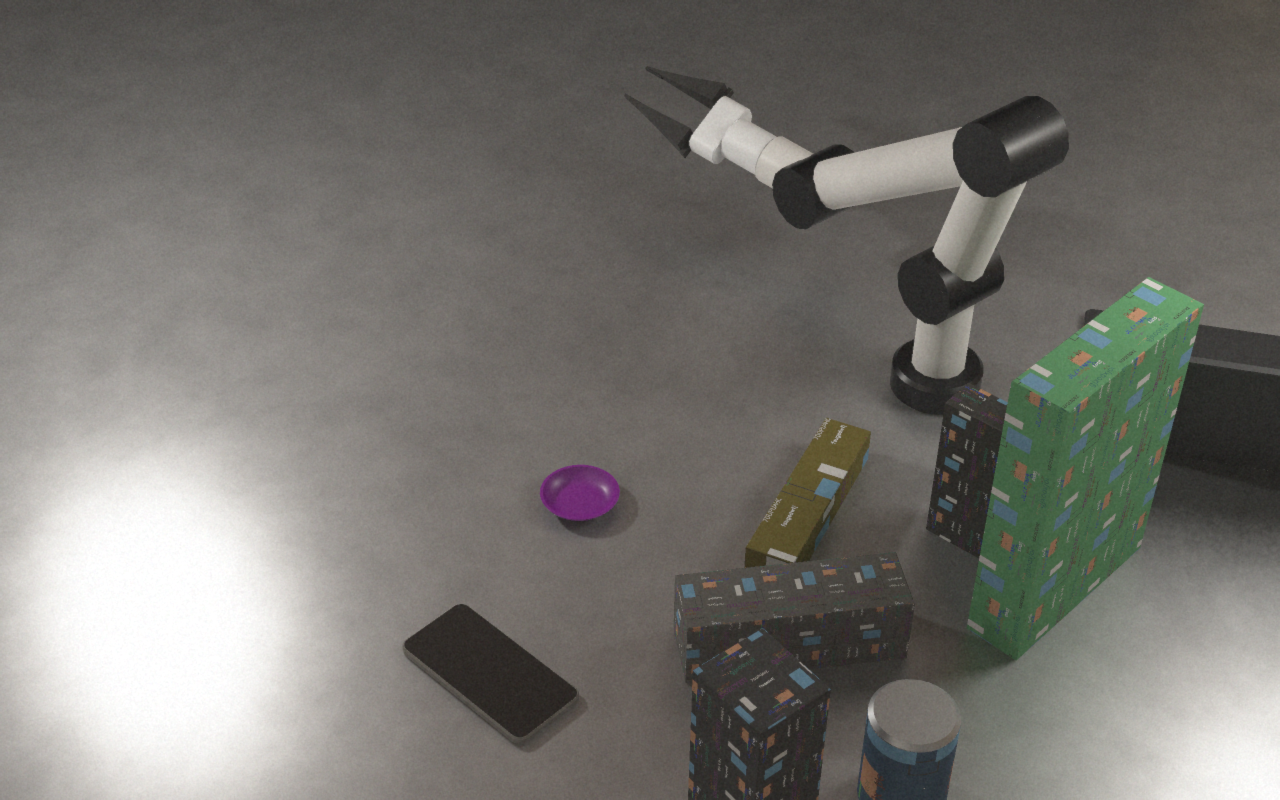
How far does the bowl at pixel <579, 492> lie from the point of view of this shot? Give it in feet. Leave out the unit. 5.9
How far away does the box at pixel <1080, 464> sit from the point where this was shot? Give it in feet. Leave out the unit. 4.9
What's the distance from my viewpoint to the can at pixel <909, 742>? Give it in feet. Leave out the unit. 4.6
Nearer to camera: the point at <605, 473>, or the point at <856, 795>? point at <856, 795>
